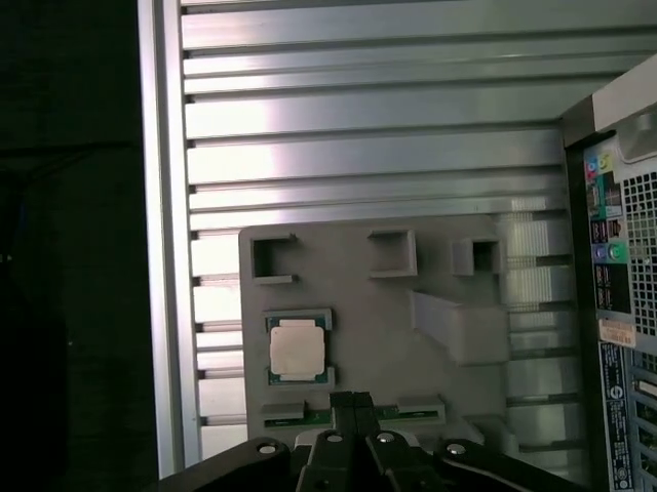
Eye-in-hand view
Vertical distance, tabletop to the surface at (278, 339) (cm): 2.2
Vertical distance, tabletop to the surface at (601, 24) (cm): 0.0
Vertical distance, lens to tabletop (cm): 35.0
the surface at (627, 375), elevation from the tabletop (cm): 2.3
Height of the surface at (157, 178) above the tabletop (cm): 0.0
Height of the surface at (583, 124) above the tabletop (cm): 4.2
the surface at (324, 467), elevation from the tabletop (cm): 25.5
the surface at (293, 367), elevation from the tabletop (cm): 2.2
